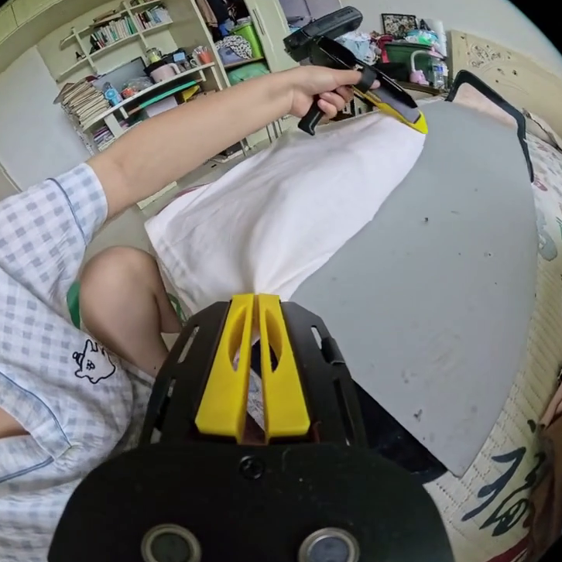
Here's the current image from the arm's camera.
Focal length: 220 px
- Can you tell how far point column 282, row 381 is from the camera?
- Around 7.0 centimeters.
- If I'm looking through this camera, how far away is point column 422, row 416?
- Approximately 10.7 centimeters.
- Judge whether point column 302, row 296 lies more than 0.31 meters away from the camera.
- no
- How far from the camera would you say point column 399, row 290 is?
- It's about 16.7 centimeters away.
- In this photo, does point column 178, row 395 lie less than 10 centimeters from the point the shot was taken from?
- yes
